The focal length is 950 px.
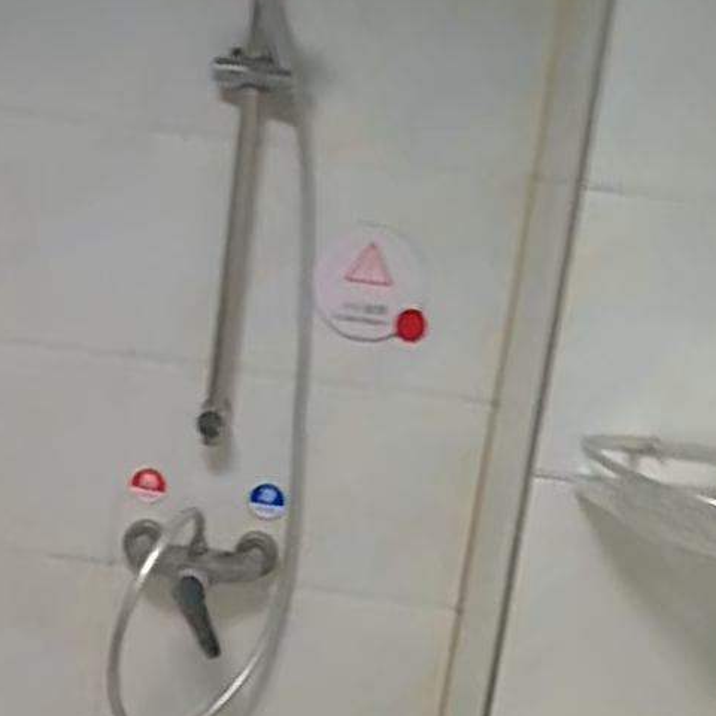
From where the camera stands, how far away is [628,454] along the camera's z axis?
1000 mm

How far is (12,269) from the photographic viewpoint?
1124 millimetres

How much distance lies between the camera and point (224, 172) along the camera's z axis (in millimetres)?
1126

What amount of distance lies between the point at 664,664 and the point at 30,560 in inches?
32.19

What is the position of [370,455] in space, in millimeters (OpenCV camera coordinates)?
(16, 128, 1257)

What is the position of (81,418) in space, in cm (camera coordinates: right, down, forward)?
(-36.0, 7.9, 121.8)

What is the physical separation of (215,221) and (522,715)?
0.667 metres

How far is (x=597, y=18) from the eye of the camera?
922 millimetres

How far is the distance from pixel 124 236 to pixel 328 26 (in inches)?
13.75

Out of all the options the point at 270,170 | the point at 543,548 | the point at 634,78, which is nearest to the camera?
the point at 634,78

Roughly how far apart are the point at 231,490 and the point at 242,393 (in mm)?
137

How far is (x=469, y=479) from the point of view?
127.5 cm

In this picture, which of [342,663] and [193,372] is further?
[342,663]

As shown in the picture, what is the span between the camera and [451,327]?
1.213 metres

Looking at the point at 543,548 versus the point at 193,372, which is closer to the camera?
the point at 543,548

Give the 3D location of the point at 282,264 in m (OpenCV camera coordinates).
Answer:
(-0.095, -0.117, 1.181)

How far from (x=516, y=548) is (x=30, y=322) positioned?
0.636 meters

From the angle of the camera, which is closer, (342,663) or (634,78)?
(634,78)

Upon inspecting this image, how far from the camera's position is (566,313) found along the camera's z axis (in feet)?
3.236

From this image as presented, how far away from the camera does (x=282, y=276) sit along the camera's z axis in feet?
3.877

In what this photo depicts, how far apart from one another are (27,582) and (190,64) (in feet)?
2.438

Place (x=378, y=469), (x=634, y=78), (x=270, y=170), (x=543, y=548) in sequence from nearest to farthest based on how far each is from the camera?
1. (x=634, y=78)
2. (x=543, y=548)
3. (x=270, y=170)
4. (x=378, y=469)

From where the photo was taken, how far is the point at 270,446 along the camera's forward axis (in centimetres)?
124.5
